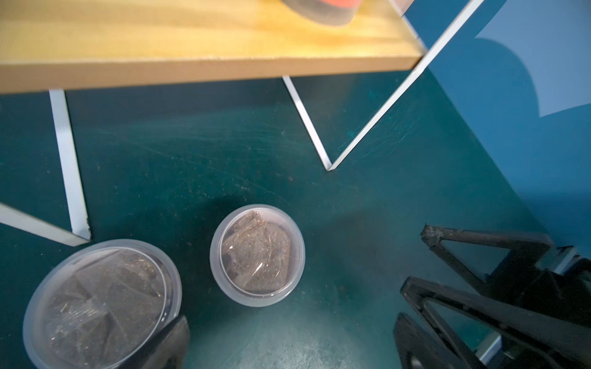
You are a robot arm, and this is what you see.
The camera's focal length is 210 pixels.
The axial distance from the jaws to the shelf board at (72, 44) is 3.2 cm.
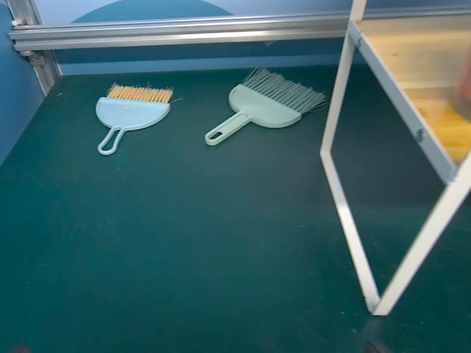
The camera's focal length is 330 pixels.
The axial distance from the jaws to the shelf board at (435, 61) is 18.4 cm.
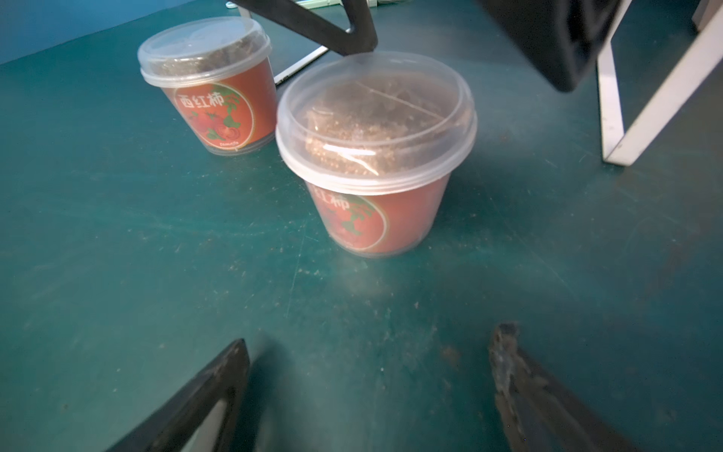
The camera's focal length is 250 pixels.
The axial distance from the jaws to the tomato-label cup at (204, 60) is 10.9 cm.
